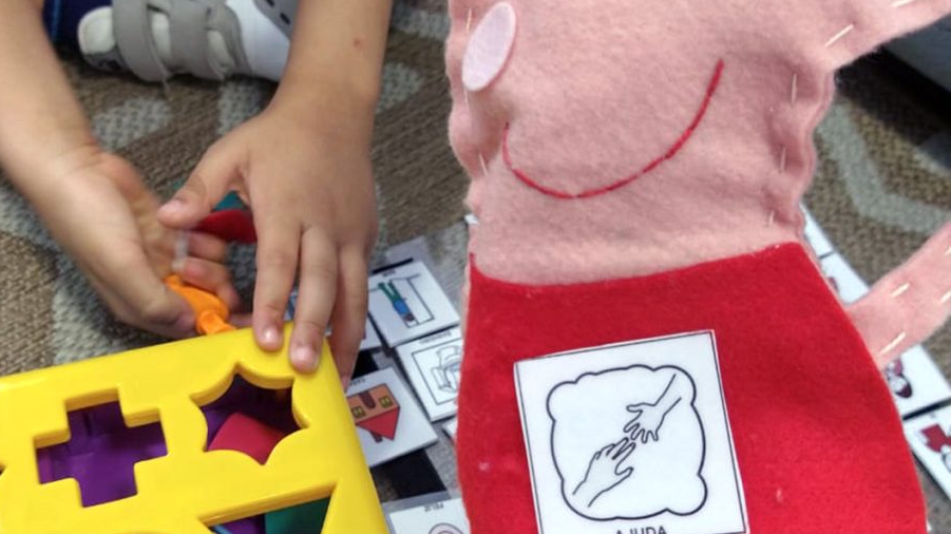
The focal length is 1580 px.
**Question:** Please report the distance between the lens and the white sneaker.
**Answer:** The camera is 91.6 centimeters from the white sneaker.

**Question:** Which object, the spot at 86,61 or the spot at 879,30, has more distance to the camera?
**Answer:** The spot at 86,61 is the more distant one.

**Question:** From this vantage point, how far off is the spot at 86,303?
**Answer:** The spot at 86,303 sits about 86.5 centimeters away.

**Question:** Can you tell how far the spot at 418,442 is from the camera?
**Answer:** 82.4 centimeters, roughly.

